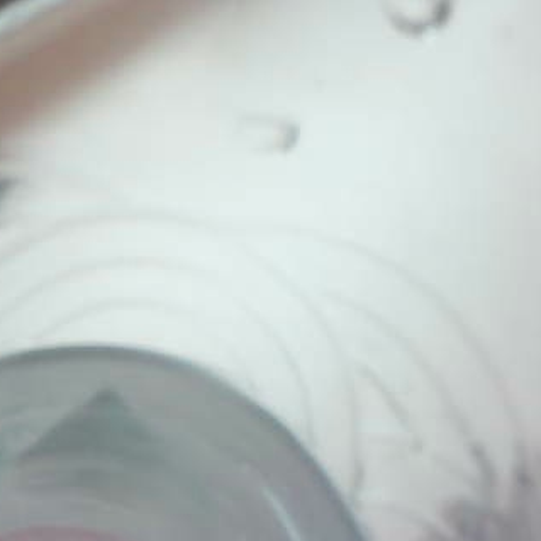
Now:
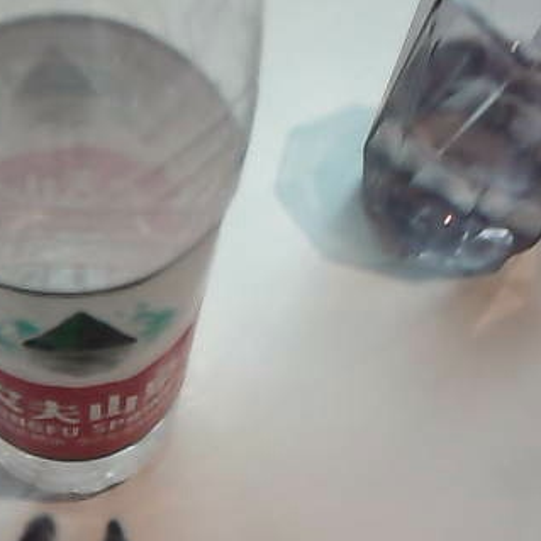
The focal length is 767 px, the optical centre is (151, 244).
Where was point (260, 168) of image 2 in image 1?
out of view
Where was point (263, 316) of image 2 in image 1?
out of view
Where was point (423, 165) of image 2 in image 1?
out of view
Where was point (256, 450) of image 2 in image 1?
out of view
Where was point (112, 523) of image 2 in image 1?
out of view
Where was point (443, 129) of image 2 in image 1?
out of view
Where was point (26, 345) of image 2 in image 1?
out of view
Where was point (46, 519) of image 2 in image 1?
out of view
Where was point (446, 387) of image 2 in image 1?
out of view
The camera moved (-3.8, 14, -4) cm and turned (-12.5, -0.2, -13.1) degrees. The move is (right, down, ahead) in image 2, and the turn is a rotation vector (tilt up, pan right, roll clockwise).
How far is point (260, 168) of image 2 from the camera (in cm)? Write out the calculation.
Match in image 1: out of view, so can't triangulate
Depth: about 30.6 cm
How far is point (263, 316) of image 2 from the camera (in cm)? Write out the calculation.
Match in image 1: out of view, so can't triangulate
Depth: about 27.1 cm
